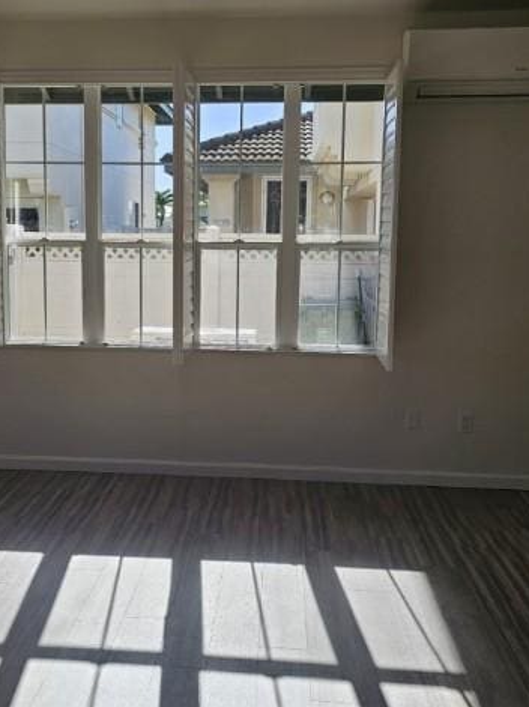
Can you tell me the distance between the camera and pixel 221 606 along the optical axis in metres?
2.68

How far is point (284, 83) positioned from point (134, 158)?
104 cm

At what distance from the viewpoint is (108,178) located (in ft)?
13.1

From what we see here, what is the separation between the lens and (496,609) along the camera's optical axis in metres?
2.79

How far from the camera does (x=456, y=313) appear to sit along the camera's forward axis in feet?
13.0

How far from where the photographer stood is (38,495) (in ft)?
12.2

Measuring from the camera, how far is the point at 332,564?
10.1 feet

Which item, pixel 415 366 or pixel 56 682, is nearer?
pixel 56 682

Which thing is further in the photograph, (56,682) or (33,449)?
(33,449)

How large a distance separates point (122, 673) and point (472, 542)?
76.0 inches

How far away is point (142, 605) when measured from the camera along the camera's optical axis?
2645 millimetres

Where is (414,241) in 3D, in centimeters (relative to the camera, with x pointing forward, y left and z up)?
(390, -89, 68)

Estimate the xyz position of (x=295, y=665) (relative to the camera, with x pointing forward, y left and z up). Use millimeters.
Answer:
(2353, -102, -1107)

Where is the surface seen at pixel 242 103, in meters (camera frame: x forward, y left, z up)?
(3.90, 0.14, 1.55)

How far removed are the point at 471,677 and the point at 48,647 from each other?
1.51 metres

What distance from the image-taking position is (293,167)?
3959 millimetres

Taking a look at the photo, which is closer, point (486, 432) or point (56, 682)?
point (56, 682)

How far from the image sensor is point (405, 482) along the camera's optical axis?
13.5 ft

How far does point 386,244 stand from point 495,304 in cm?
86

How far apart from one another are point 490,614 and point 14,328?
3.17 m

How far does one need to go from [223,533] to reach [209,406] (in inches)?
37.2
